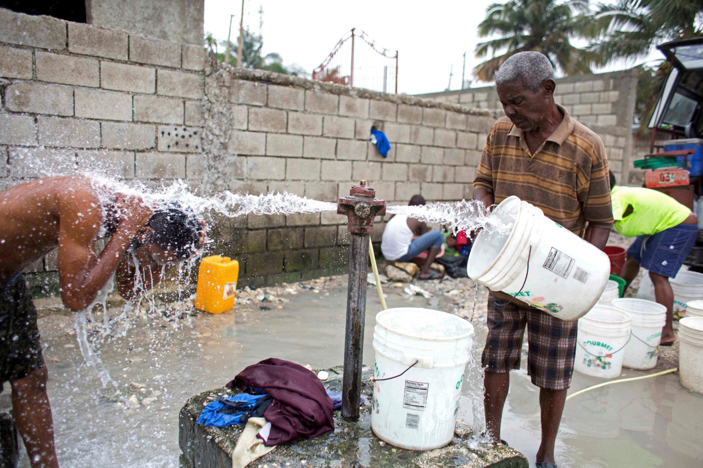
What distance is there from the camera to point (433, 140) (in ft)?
22.1

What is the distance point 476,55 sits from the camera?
20.9 meters

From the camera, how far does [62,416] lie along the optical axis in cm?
255

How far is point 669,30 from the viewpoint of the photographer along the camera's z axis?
1584 centimetres

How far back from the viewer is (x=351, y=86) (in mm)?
5734

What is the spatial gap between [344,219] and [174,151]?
87.5 inches

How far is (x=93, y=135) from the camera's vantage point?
398cm

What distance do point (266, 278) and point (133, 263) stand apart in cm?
287

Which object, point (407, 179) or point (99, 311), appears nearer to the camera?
point (99, 311)

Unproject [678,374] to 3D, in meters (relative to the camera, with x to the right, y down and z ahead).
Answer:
(2.50, 1.08, 3.56)

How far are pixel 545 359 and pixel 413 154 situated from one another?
4.70 meters

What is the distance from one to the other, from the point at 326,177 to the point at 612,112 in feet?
25.3

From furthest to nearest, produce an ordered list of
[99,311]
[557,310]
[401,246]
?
[401,246] → [99,311] → [557,310]

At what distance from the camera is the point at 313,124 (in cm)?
543

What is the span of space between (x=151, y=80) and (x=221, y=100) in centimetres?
68

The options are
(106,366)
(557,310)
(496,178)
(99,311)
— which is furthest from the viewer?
(99,311)

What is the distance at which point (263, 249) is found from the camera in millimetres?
5172

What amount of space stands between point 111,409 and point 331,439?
5.01 ft

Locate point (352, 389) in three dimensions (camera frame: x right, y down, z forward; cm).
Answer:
(1, 66, 195)

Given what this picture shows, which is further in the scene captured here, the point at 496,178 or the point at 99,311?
the point at 99,311

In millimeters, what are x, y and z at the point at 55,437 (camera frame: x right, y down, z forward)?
(-1528, 1048, 2396)

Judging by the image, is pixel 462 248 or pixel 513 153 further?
pixel 462 248

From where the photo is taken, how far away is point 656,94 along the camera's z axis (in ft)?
53.7
